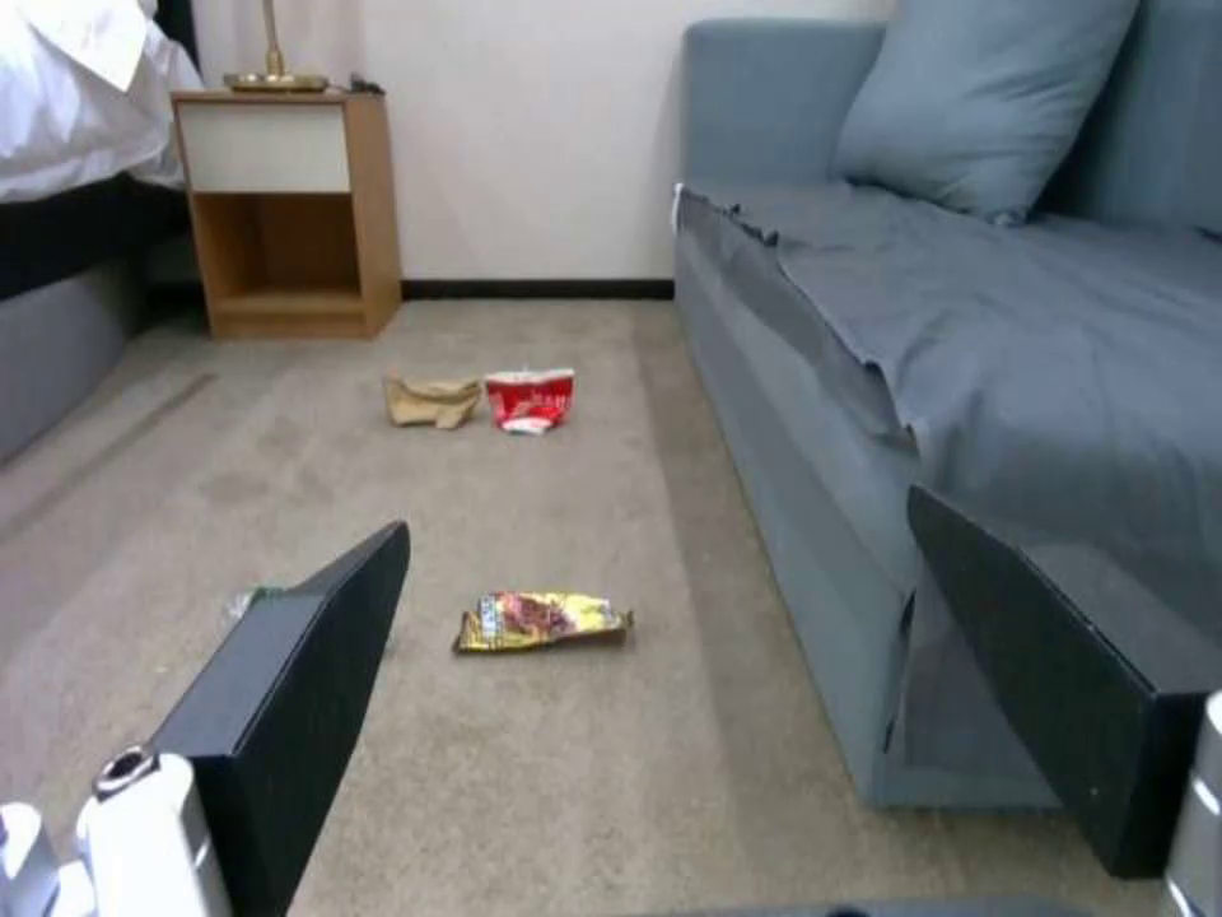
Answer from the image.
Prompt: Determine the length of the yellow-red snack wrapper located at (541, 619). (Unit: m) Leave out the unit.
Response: 0.198

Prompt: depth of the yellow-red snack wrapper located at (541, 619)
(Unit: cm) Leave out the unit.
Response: 73.4

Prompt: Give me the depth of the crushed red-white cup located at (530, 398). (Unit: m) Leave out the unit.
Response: 1.173

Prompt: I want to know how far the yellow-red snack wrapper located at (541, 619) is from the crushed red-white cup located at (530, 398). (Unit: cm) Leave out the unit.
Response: 49.7

